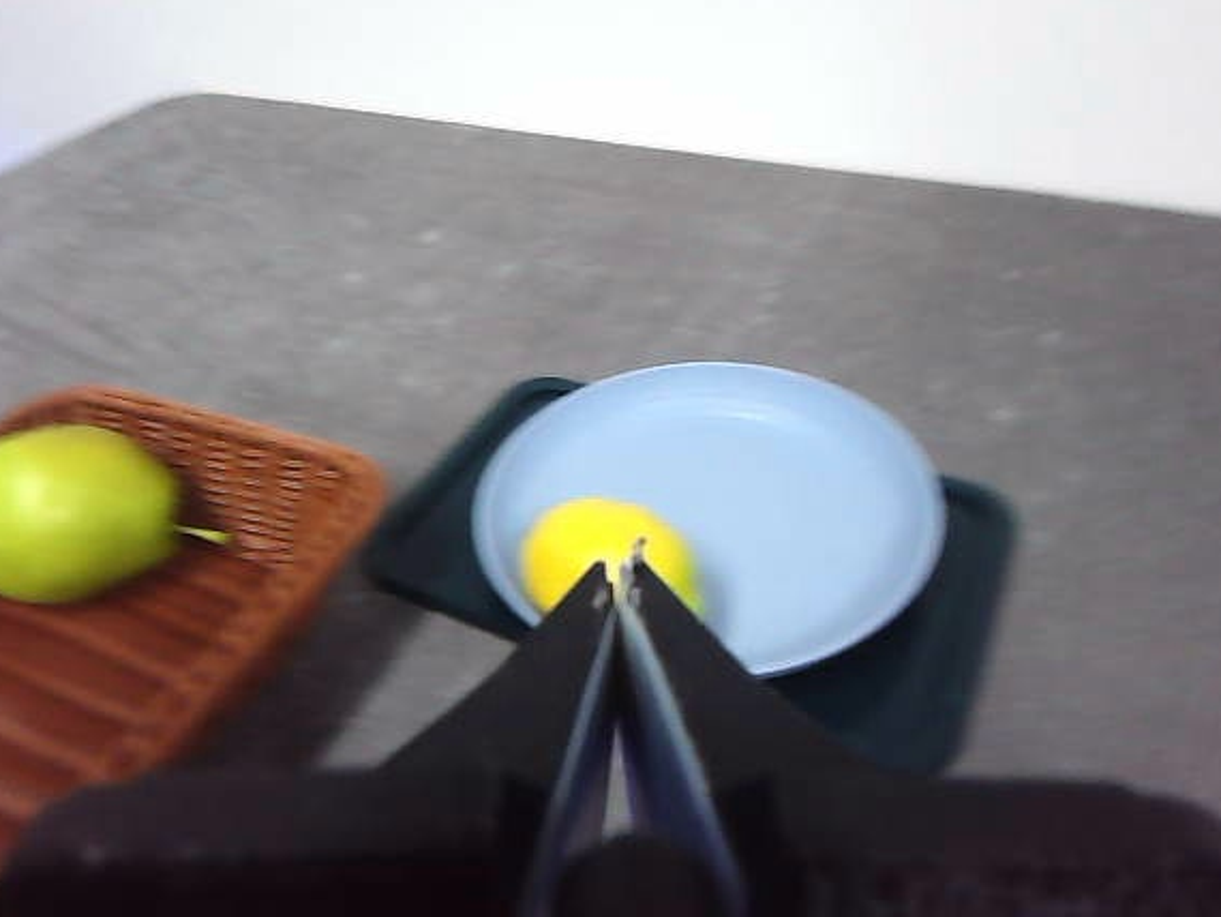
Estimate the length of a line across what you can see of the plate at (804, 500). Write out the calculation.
Real size ≈ 20.3 cm
Opposite edges: (491, 459), (934, 559)
Apparent size = √((934 - 491)² + (559 - 459)²) = 454 px
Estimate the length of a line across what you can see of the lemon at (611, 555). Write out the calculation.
Real size ≈ 7.2 cm
Opposite edges: (521, 554), (692, 556)
Apparent size = √((692 - 521)² + (556 - 554)²) = 171 px
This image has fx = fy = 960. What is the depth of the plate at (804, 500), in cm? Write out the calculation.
Distance from the camera = focal length · real size / apparent size = 960 · 20.3 / 454 = 42.9 cm
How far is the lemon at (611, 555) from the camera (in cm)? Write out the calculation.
Distance from the camera = focal length · real size / apparent size = 960 · 7.2 / 171 = 40.4 cm
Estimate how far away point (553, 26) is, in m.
0.800
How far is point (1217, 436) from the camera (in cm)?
48.8
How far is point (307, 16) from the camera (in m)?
0.895
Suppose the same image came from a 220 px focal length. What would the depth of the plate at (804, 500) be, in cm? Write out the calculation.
Distance from the camera = focal length · real size / apparent size = 220 · 20.3 / 454 = 9.8 cm
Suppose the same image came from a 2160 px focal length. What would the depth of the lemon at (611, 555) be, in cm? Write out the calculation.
Distance from the camera = focal length · real size / apparent size = 2160 · 7.2 / 171 = 90.9 cm
